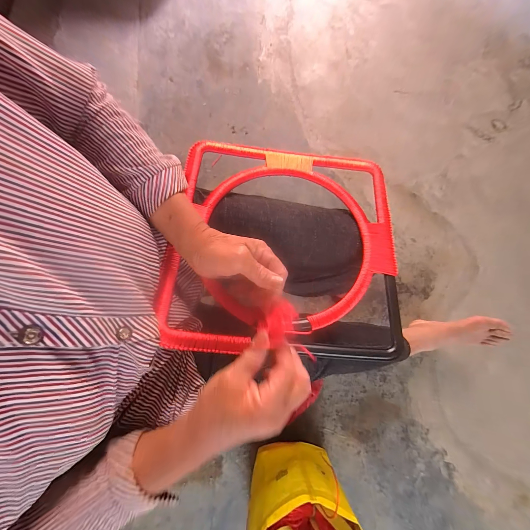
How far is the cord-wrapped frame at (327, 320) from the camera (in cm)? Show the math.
Endpoints: (160, 271), (398, 271)
True size ≈ 35.4 cm
Apparent size = 398 - 160 = 238 px
Focal length ≈ 240 px
Distance = focal length * true size / apparent size = 240 * 35.4 / 238 = 35.7 cm
